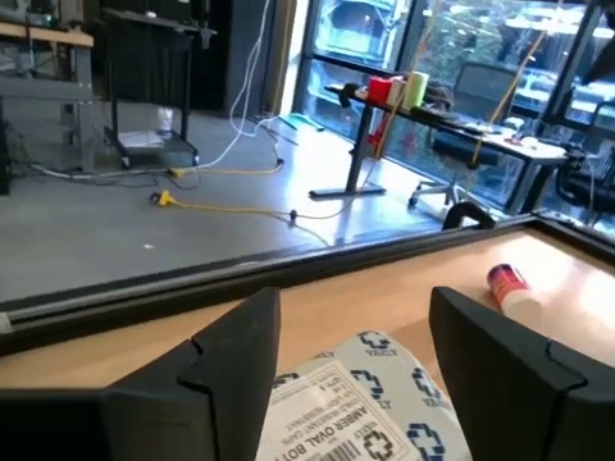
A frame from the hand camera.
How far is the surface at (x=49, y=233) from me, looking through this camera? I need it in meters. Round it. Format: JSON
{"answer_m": 2.09}
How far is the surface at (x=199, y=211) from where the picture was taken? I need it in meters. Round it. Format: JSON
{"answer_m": 2.68}
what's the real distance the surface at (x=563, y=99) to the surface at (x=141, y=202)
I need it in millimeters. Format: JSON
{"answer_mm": 3281}
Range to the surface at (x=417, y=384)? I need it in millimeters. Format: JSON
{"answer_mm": 285}
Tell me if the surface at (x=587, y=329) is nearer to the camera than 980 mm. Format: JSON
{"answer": true}
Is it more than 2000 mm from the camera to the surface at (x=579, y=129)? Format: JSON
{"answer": true}
